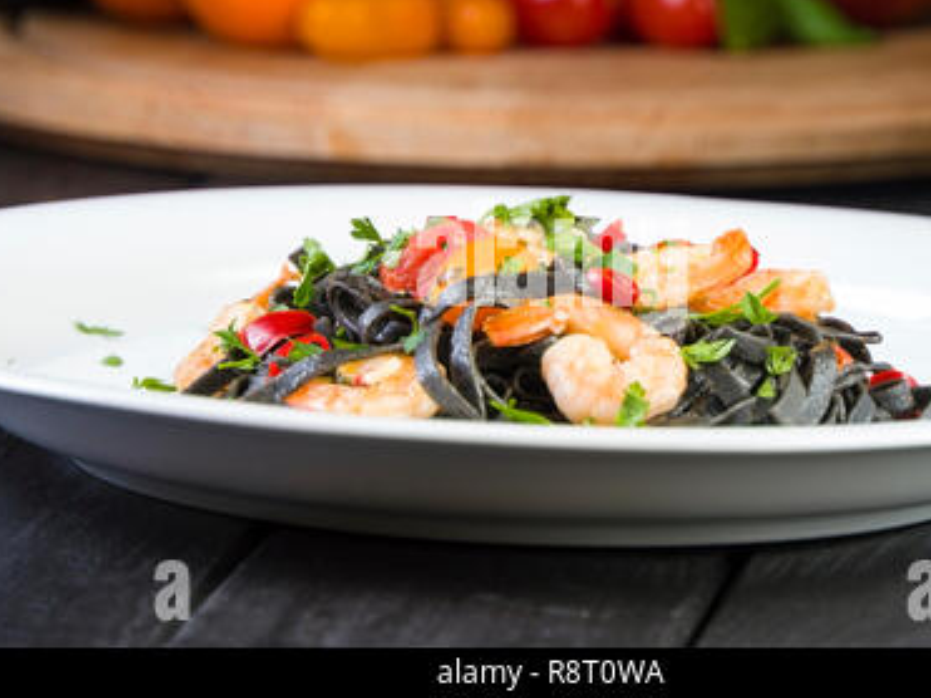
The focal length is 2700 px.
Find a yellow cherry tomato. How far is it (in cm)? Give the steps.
Position in the image: (372, 21)
Edges: (299, 28), (440, 13)
Apparent span = √((440 − 299)² + (28 − 13)²) = 142 px
Actual span ≈ 4.3 cm
Depth = focal length × actual span ÷ apparent span = 2700 × 4.3 ÷ 142 = 81.8 cm
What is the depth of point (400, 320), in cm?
50.3
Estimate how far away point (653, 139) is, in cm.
74.3
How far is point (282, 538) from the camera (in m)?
0.46
